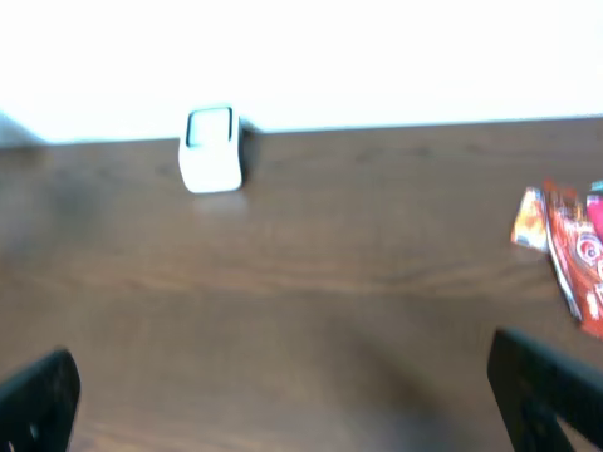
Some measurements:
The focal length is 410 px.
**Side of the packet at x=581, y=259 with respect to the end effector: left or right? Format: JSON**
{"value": "right"}

